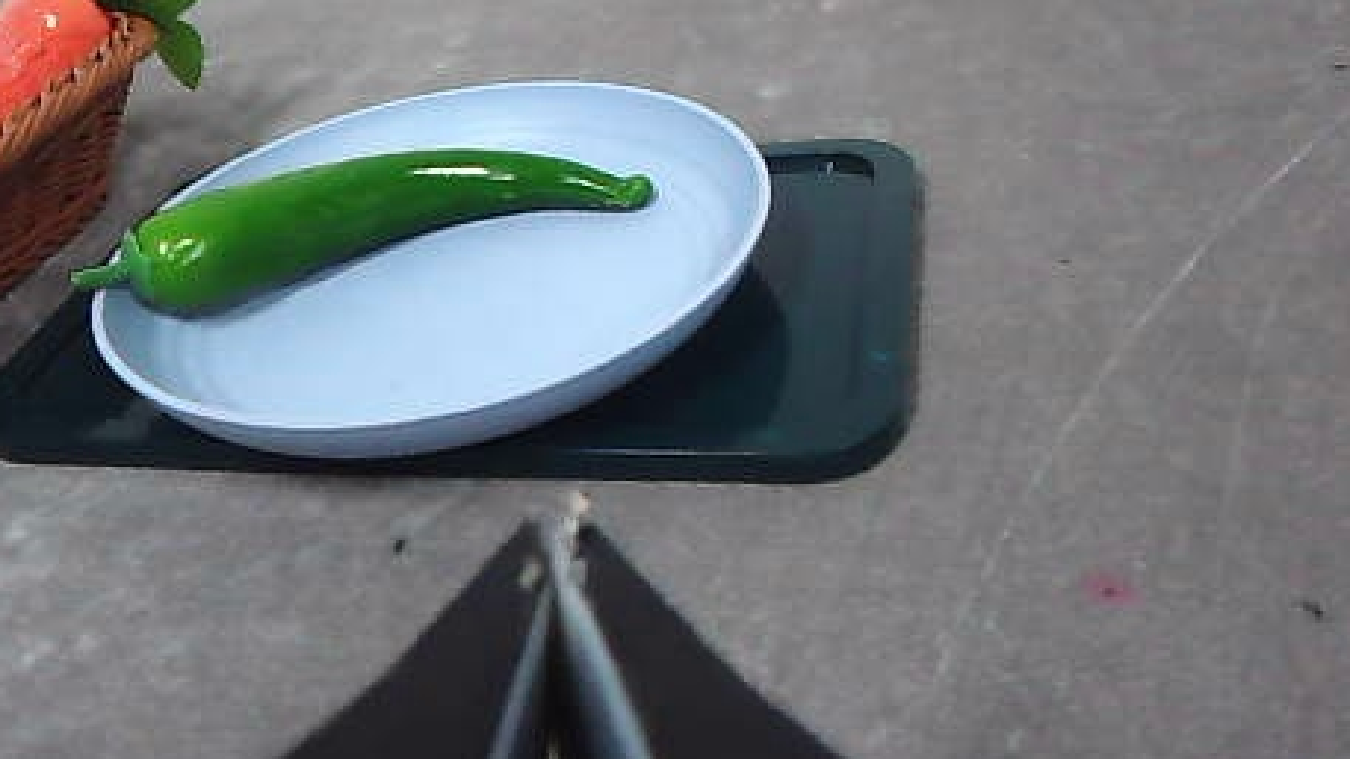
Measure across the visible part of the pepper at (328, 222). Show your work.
Real span ≈ 15.6 cm
Edges: (77, 286), (575, 161)
Apparent span = √((575 − 77)² + (286 − 161)²) = 513 px
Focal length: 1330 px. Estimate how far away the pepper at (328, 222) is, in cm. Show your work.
Depth = focal length × real span / apparent span = 1330 × 15.6 / 513 = 40.4 cm
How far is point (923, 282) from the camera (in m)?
0.375
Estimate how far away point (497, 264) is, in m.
0.413
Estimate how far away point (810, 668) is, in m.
0.269
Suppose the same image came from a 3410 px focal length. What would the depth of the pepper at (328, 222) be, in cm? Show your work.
Depth = focal length × real span / apparent span = 3410 × 15.6 / 513 = 103.7 cm
